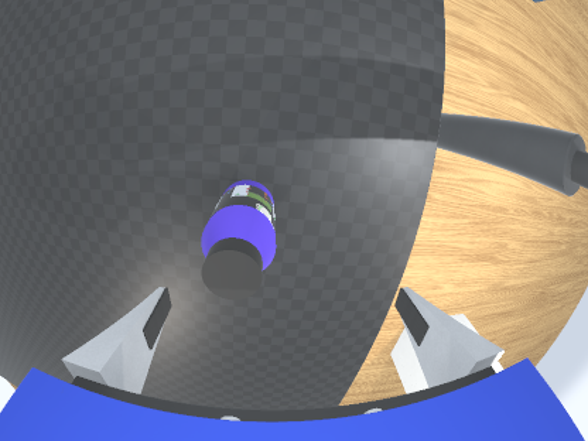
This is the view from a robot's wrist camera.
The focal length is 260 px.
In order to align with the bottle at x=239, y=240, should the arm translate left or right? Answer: left
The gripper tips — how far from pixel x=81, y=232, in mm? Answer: 242
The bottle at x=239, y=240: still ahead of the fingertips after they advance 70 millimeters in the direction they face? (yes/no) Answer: no
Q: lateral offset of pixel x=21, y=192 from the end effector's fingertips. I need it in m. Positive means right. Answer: -0.300
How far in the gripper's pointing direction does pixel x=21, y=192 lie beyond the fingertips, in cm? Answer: 12.3
